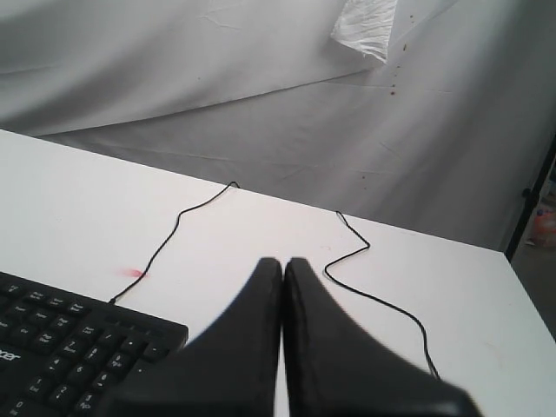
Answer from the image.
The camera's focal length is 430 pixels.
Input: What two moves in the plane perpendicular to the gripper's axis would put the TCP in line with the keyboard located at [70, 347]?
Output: Left: 15.7 cm and down: 15.3 cm.
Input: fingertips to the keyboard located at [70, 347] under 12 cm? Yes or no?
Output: No.
